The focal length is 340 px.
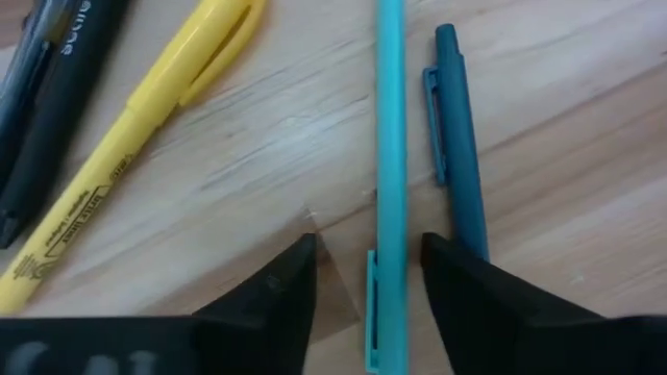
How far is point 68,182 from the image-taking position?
100 millimetres

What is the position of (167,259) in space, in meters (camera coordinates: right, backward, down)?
(-0.050, -0.100, 0.021)

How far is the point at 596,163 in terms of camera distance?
0.310 ft

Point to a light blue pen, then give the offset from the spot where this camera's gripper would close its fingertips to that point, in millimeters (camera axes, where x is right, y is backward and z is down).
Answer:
(389, 156), offset (4, 17, -28)

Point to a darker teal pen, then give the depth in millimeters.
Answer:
[458, 146], 92 millimeters

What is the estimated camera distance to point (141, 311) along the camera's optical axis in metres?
0.10

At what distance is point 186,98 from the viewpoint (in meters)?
0.10

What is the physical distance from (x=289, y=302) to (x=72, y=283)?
7.7cm

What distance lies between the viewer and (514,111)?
9.5cm

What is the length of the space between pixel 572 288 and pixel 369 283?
0.06 meters

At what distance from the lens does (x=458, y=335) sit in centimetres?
8.1

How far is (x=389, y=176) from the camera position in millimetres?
92

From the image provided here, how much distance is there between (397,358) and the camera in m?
0.09

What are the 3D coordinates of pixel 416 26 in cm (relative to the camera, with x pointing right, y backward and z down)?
(2.3, -9.6, -4.7)

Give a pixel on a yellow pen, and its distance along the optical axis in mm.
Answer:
(156, 115), 95 mm

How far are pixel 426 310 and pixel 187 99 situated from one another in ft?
0.30

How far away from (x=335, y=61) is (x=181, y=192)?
59mm
